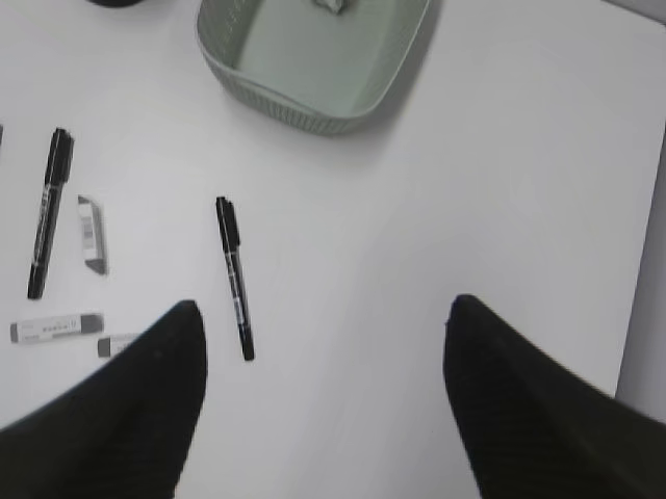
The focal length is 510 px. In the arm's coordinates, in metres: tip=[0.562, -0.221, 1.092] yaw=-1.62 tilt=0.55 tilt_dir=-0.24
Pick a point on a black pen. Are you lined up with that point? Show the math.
Black pen: pixel (230, 234)
Spot straight below the gripper: (279, 301)
Error right in the image ≈ -0.042 m
Error up in the image ≈ 0.055 m
Image right, in the arm's axes = (cos(yaw), sin(yaw)) = (cos(-1.62), sin(-1.62)) = (-0.049, -0.999)
Image up, in the arm's axes = (-sin(yaw), cos(yaw)) = (0.999, -0.049)
Move = error right × image right + error up × image up = -0.042 × (-0.049, -0.999) + 0.055 × (0.999, -0.049) = (0.057, 0.039) m
Goal = tip + move = (0.562, -0.221) + (0.057, 0.039) = (0.619, -0.182) m
Length of the move = √(0.057² + 0.039²) = 0.069 m
Lined up (within 0.02 m)? 0.069 ≥ 0.02, so no
